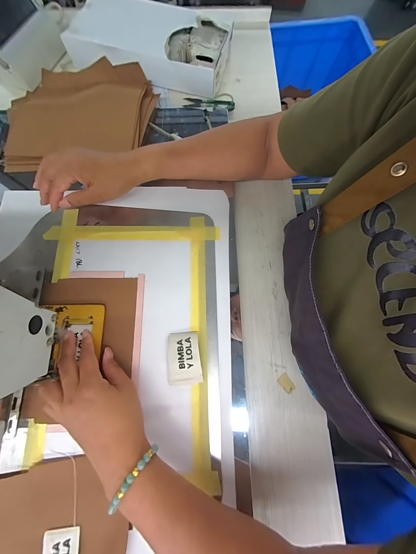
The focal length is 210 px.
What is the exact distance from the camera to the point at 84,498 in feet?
0.895

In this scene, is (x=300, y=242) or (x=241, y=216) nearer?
(x=300, y=242)

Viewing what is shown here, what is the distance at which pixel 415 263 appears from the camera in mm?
168

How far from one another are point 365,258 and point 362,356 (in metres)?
0.090

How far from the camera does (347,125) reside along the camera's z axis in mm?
218

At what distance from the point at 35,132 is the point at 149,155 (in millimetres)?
276

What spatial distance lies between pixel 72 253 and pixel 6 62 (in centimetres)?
41.1

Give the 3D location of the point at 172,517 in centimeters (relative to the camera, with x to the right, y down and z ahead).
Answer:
(-3.3, 21.8, 20.4)

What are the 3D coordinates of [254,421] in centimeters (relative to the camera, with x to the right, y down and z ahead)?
(6.4, 20.0, 30.4)

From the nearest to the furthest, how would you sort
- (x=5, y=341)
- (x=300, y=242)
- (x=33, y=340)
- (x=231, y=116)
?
(x=5, y=341) → (x=33, y=340) → (x=300, y=242) → (x=231, y=116)

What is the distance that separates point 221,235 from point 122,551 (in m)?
0.421

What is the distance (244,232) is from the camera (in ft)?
1.190

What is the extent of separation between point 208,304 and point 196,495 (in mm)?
205

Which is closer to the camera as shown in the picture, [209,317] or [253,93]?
[209,317]

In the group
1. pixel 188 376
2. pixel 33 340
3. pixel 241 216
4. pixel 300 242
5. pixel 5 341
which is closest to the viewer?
pixel 5 341

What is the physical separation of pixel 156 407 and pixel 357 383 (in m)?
0.237

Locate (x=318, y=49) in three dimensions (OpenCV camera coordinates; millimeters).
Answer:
(323, -671, 580)

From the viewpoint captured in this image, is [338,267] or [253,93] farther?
[253,93]

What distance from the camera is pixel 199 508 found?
21.9 cm

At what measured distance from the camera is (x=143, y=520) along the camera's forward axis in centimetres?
20.5

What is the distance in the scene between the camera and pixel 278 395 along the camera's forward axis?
0.313 m

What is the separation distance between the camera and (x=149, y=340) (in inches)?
11.87

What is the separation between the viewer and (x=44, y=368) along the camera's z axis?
0.220m
